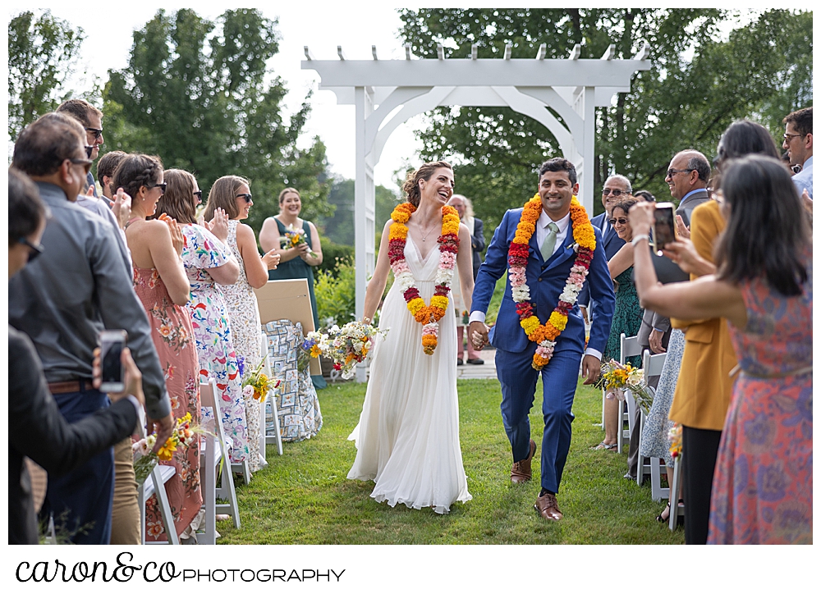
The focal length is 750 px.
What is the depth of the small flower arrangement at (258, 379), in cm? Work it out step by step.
Opposite edges: (267, 355), (260, 402)
Physical size ≈ 31.8 cm
Apparent size = √((267 - 260)² + (402 - 355)²) = 48 px
Depth = focal length · physical size / apparent size = 750 · 31.8 / 48 = 496.9 cm
